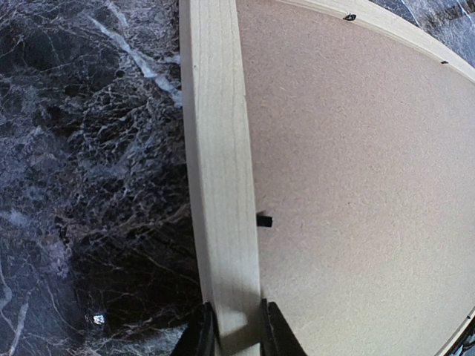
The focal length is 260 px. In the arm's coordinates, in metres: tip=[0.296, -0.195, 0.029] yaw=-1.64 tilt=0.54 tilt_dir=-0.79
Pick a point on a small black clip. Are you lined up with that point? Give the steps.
Small black clip: at (264, 220)
Going straight down, the gripper lands at: (237, 313)
Offset right in the image ~ 0.016 m
Offset up in the image ~ 0.036 m
Image right, in the arm's axes = (cos(yaw), sin(yaw)) = (cos(-1.64), sin(-1.64)) = (-0.069, -0.998)
Image up, in the arm's axes = (-sin(yaw), cos(yaw)) = (0.998, -0.069)
Move = offset right * image right + offset up * image up = 0.016 * (-0.069, -0.998) + 0.036 * (0.998, -0.069) = (0.035, -0.018) m
Target = tip + move = (0.296, -0.195) + (0.035, -0.018) = (0.331, -0.213) m
Distance to move = sqrt(0.035**2 + (-0.018)**2) = 0.039 m
Lined up (within 0.02 m)? 0.039 >= 0.02, so no
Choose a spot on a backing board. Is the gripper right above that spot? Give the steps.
Backing board: at (356, 185)
Going straight down, the gripper lands at: (237, 313)
Offset right in the image ~ 0.071 m
Offset up in the image ~ 0.048 m
Image right, in the arm's axes = (cos(yaw), sin(yaw)) = (cos(-1.64), sin(-1.64)) = (-0.069, -0.998)
Image up, in the arm's axes = (-sin(yaw), cos(yaw)) = (0.998, -0.069)
Move = offset right * image right + offset up * image up = 0.071 * (-0.069, -0.998) + 0.048 * (0.998, -0.069) = (0.043, -0.074) m
Target = tip + move = (0.296, -0.195) + (0.043, -0.074) = (0.339, -0.269) m
Distance to move = sqrt(0.043**2 + (-0.074)**2) = 0.086 m
Lined up (within 0.02 m)? 0.086 >= 0.02, so no
